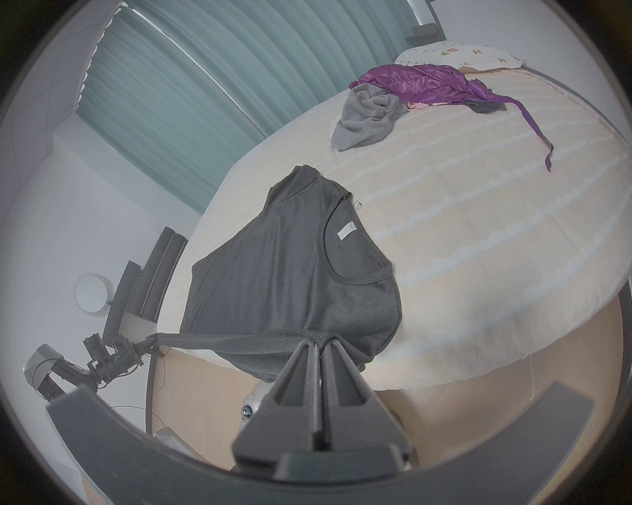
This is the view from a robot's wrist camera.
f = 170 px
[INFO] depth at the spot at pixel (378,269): 22 cm
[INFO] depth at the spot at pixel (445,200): 20 cm
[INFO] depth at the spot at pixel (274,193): 47 cm
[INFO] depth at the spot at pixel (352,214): 29 cm
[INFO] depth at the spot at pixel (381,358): 17 cm
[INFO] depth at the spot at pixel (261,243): 39 cm
